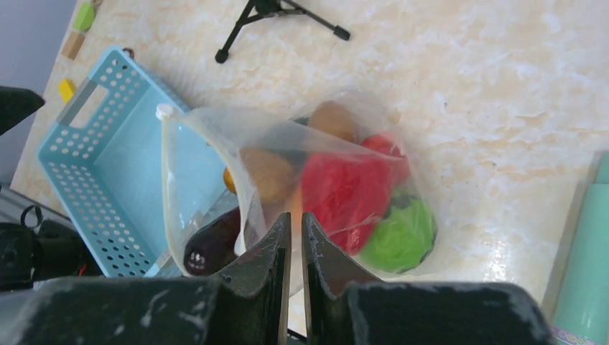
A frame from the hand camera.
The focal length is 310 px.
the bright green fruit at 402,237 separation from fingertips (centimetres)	15.8
